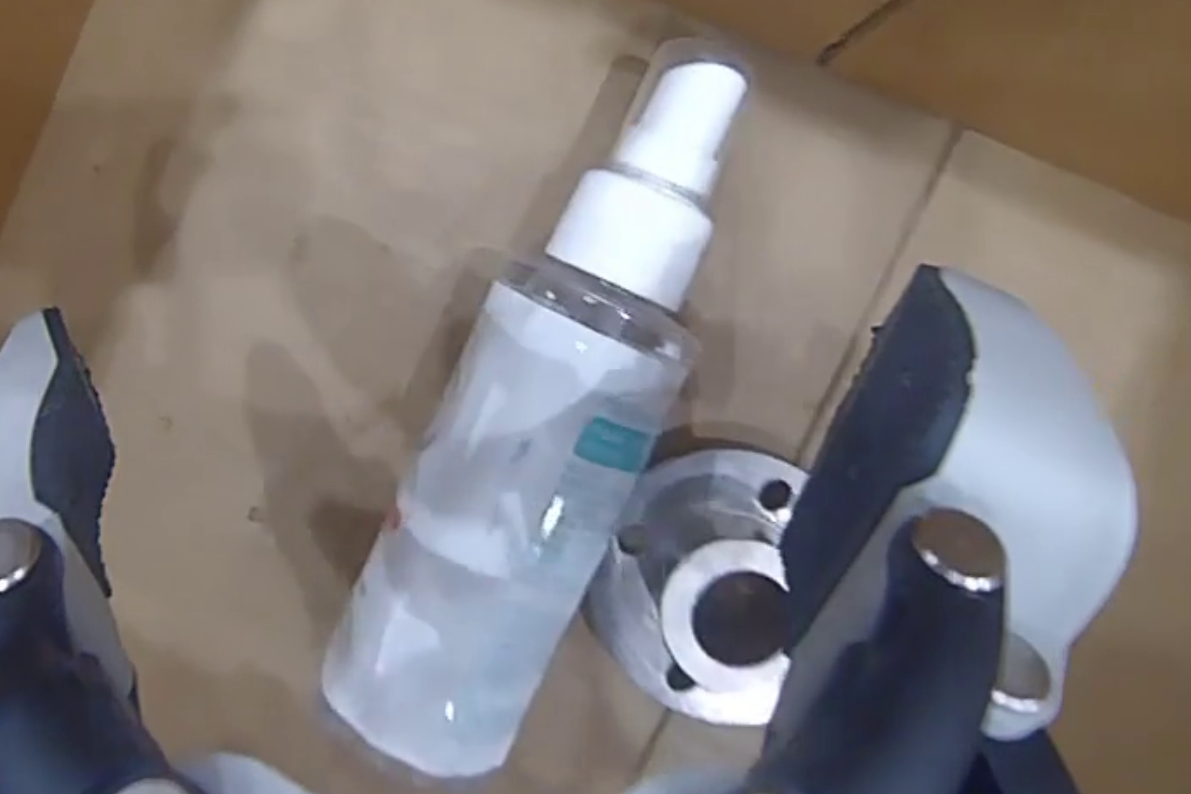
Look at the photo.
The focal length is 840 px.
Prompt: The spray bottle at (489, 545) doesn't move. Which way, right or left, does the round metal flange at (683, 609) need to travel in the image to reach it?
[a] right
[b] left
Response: b

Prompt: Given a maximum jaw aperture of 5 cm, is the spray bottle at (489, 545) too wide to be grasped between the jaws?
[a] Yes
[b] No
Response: b

